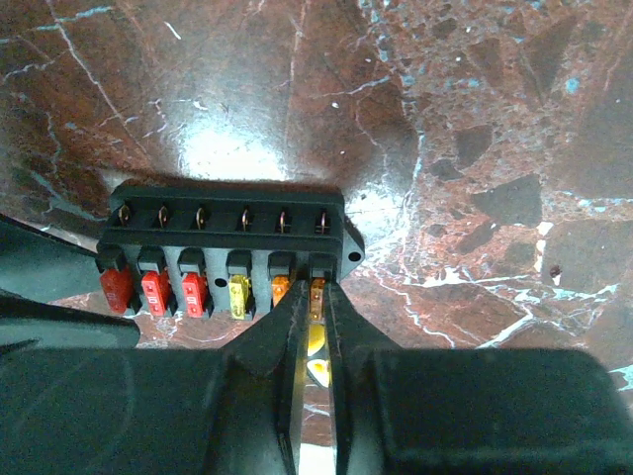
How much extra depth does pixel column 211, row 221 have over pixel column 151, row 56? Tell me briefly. 21mm more distance.
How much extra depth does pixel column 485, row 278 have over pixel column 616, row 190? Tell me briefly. 29mm more distance.
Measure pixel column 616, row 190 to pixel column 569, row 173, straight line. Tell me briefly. They're about 22mm apart.
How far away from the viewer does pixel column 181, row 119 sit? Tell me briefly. 139mm.
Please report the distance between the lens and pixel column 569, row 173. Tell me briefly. 146mm, roughly.
